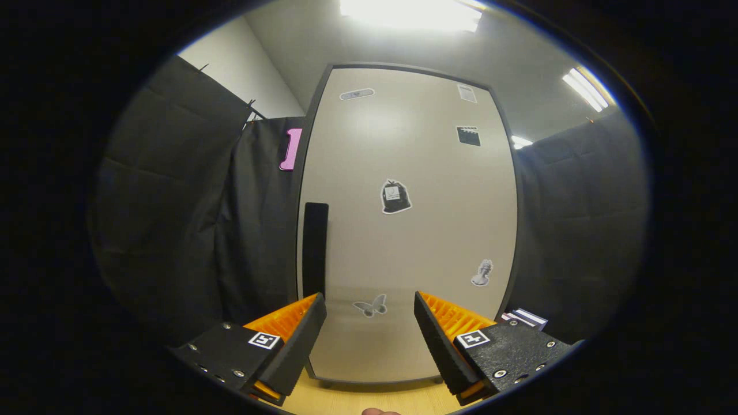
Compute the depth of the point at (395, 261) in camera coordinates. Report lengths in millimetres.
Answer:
252 millimetres
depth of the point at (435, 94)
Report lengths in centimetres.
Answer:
27.2 centimetres
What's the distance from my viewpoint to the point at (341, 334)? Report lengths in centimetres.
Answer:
24.2 centimetres
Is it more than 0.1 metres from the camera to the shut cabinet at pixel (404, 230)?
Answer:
yes
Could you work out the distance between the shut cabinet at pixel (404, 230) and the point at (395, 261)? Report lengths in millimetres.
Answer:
51 millimetres
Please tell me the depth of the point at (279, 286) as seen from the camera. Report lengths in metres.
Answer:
0.852 metres
